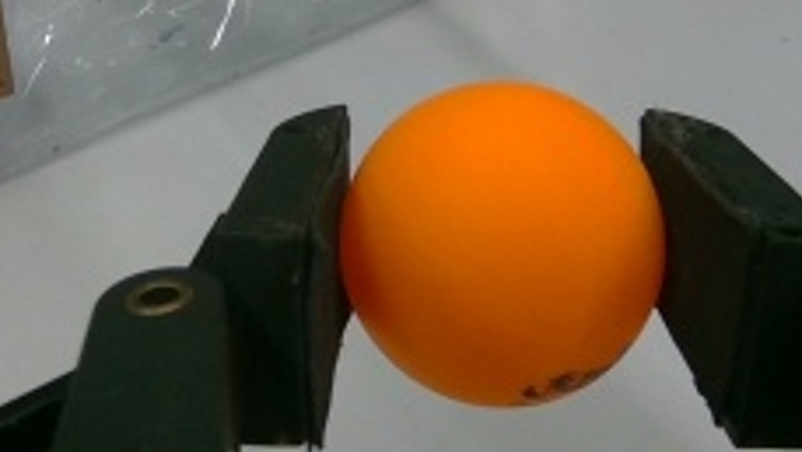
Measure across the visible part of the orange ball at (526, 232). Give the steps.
Real span ≈ 3.4 cm
Edges: (363, 314), (645, 173)
Apparent span = √((645 - 363)² + (314 - 173)²) = 315 px
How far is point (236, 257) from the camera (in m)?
0.069
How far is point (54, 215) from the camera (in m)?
0.224
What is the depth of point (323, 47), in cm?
28.8
